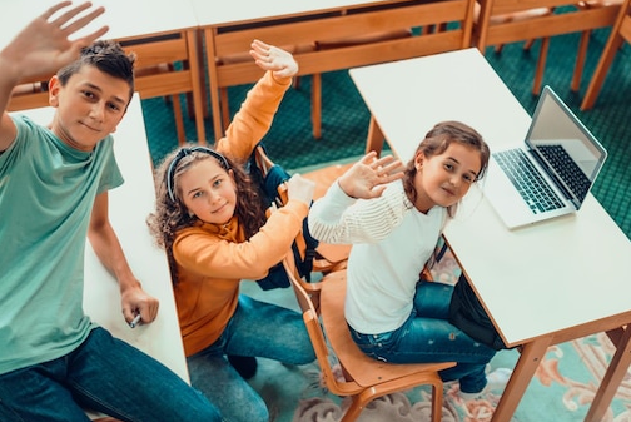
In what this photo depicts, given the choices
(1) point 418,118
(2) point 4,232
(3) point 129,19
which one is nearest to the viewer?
(2) point 4,232

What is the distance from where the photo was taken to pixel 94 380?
148cm

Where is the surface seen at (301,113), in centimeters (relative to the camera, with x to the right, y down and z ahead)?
(-7, -46, 319)

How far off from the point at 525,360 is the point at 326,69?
156cm

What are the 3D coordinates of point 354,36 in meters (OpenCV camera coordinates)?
(0.17, -0.73, 2.87)

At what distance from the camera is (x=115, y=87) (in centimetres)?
149

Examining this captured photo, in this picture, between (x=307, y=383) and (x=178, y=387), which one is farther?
(x=307, y=383)

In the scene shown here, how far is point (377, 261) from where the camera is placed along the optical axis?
1740mm

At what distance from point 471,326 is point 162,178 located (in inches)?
35.3

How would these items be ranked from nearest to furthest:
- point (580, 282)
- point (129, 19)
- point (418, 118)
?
point (580, 282), point (418, 118), point (129, 19)

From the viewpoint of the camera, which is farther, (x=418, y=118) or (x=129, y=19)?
(x=129, y=19)

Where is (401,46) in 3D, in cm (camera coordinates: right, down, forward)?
(36, -69, 287)

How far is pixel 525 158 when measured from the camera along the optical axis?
6.55ft

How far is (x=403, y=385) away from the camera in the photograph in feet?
5.88

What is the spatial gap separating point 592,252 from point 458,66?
82 centimetres

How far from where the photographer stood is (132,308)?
61.4 inches

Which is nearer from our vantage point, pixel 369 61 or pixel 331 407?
pixel 331 407

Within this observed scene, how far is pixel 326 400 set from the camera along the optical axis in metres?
2.17

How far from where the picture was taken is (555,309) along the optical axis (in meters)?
1.65

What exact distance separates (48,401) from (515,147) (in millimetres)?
1420

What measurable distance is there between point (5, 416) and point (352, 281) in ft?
2.87

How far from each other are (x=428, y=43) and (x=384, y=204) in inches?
57.2

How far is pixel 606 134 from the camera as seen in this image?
10.2 ft
